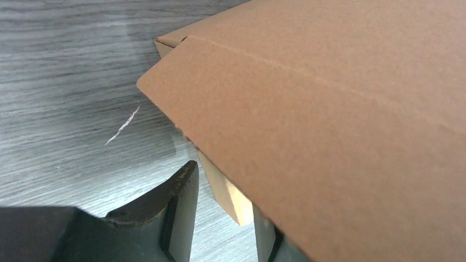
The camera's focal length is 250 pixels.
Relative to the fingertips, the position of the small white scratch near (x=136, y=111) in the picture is higher.
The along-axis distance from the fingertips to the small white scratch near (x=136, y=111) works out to 0.010m.
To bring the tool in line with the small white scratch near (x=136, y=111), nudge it left.
